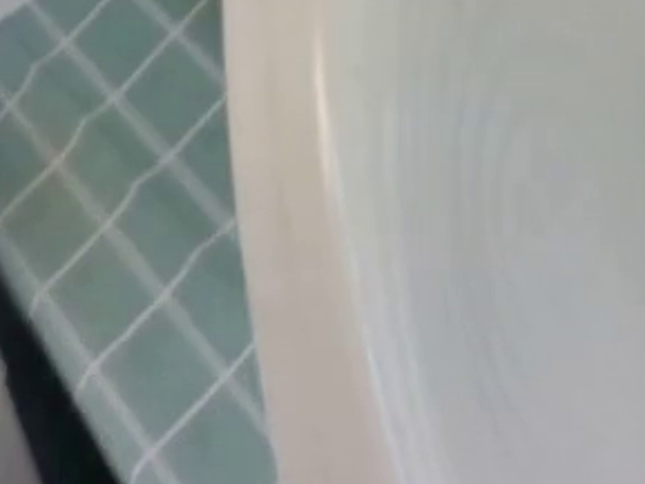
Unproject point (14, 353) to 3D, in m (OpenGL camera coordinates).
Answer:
(-0.130, -0.047, -0.581)

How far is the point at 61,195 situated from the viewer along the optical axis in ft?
1.897

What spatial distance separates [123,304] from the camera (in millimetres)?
543

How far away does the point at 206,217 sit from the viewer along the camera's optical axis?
532 mm

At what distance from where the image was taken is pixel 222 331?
51.4 centimetres

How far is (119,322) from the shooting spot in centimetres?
54.2

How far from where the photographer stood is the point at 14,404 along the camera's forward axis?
1.902 feet

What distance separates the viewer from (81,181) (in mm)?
574

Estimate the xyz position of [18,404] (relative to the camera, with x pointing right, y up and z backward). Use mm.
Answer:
(-128, -68, -579)

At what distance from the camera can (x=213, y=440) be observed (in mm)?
502

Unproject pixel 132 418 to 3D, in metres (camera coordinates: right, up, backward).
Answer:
(-0.072, -0.067, -0.525)

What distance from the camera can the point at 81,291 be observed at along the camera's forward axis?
21.93 inches
